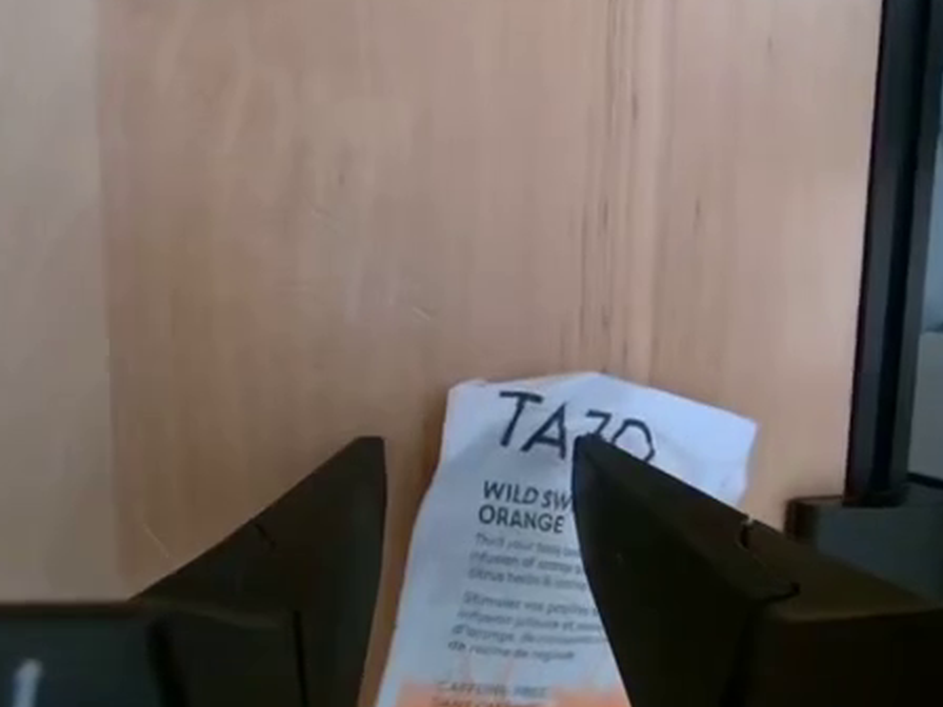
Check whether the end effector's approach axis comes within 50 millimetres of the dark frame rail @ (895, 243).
no
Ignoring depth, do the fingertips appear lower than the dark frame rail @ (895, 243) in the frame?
yes
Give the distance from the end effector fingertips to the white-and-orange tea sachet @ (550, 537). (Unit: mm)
about 15 millimetres
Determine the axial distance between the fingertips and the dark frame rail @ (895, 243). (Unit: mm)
about 40 millimetres
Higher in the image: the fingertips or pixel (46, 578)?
the fingertips
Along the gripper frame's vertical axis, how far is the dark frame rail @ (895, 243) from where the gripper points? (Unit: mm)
up by 30 millimetres
